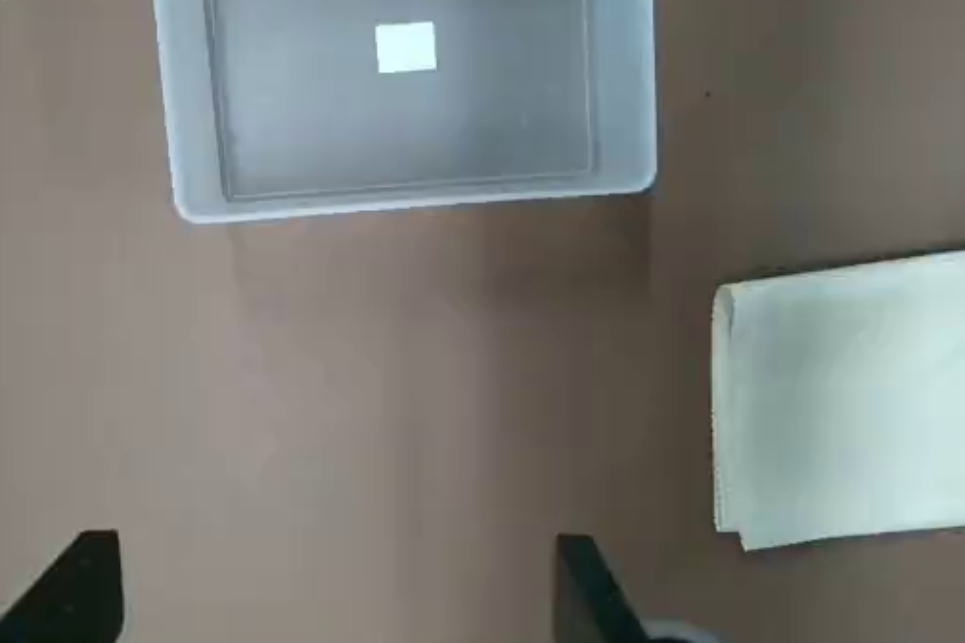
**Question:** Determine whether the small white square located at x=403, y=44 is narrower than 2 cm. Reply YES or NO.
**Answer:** NO

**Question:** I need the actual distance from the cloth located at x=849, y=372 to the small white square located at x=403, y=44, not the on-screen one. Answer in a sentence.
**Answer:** My estimate is 44.5 cm.

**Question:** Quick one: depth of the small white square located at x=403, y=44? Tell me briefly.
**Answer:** About 57.9 cm from the camera.

